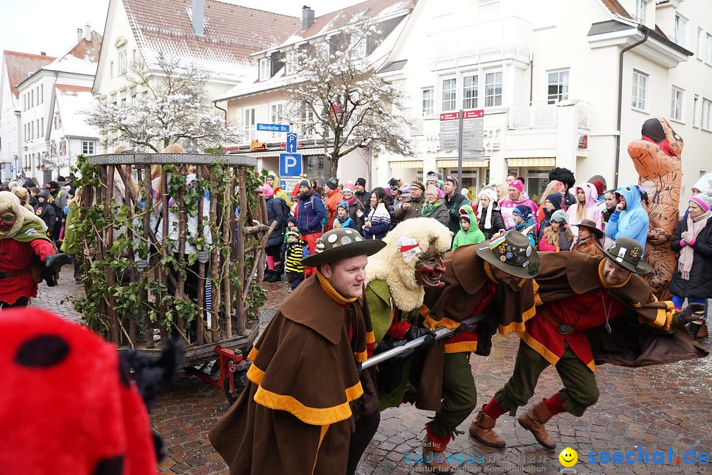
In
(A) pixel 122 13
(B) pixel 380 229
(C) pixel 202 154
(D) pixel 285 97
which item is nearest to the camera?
(C) pixel 202 154

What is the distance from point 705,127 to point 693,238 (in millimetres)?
23735

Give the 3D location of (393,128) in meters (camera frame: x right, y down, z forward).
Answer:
(1.30, -3.79, 19.27)

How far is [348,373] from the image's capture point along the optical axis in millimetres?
2914

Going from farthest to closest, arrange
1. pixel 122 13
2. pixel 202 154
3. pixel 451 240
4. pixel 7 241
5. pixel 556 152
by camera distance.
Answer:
pixel 122 13 > pixel 556 152 > pixel 7 241 > pixel 202 154 > pixel 451 240

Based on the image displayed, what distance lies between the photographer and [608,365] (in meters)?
6.36

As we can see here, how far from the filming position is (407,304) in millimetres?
3578

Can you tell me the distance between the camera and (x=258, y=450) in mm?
2764

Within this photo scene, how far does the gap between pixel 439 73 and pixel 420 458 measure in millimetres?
20742

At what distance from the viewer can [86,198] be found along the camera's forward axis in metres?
4.70

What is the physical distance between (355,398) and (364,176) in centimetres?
2452

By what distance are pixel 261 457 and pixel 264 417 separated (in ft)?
0.63

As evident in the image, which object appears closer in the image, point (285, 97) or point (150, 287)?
point (150, 287)

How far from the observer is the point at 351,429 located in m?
2.95

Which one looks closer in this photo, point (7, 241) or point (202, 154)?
point (202, 154)

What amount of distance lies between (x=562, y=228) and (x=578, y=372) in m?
4.04

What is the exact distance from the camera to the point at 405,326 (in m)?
3.75

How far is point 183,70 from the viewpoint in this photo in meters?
28.4

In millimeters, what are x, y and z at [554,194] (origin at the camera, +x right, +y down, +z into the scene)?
(3224, -700, 8984)

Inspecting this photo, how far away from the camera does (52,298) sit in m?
10.0

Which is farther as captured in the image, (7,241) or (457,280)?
(7,241)

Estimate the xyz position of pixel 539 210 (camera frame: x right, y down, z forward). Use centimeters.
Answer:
(307, -46, 926)

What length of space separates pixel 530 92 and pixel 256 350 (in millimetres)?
20147
